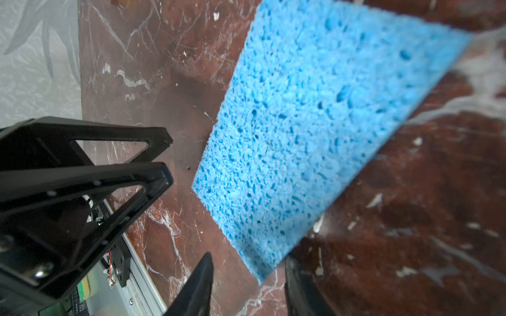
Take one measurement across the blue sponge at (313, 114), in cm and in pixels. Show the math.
Actual size: about 7.5 cm
Opposite edges: (242, 52), (367, 161)
Size in pixels = sqrt((367 - 242)^2 + (161 - 52)^2) = 166 px
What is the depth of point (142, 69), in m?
0.208
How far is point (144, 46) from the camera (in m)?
0.199
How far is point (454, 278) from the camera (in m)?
0.062
